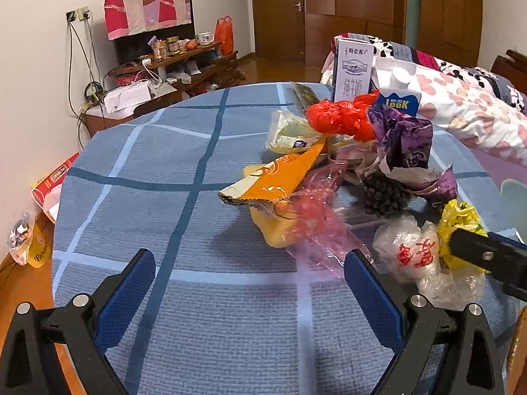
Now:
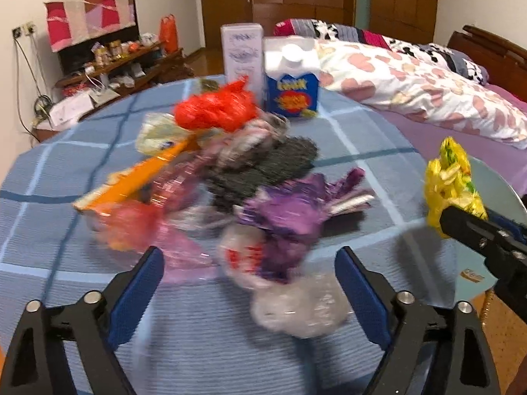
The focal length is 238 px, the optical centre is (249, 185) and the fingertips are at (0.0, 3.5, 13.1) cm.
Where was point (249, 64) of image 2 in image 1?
[358, 77]
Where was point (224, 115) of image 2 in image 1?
[362, 124]
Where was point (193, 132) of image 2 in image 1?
[324, 135]
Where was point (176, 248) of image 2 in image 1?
[343, 245]
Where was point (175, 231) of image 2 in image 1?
[342, 228]
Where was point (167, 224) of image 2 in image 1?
[334, 221]
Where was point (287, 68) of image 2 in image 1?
[397, 88]
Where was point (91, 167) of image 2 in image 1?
[196, 155]
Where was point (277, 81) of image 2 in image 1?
[386, 99]
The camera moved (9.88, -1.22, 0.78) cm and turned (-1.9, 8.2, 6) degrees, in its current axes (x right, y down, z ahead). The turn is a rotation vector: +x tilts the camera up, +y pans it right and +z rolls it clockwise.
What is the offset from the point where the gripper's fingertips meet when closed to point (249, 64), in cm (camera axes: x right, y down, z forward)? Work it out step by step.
In image 1: (358, 77)
Lens distortion: too large to triangulate
Estimated depth ≈ 30.3 cm
Right of the camera ≈ 0.0 cm
Down from the camera ≈ -17.0 cm
Offset = (right, down, depth) - fingertips = (0.0, -17.0, 30.3) - (0.0, 3.5, 13.1) = (0.0, -20.5, 17.2) cm
Would closing now pinch that exact spot? no
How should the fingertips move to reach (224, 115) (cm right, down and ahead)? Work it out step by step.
In image 1: (362, 124)
Lens distortion: too large to triangulate
Estimated depth ≈ 21.2 cm
Right of the camera ≈ -2.3 cm
Down from the camera ≈ -6.5 cm
Offset = (right, down, depth) - fingertips = (-2.3, -6.5, 21.2) - (0.0, 3.5, 13.1) = (-2.3, -10.0, 8.1) cm
Would closing now pinch that exact spot? no
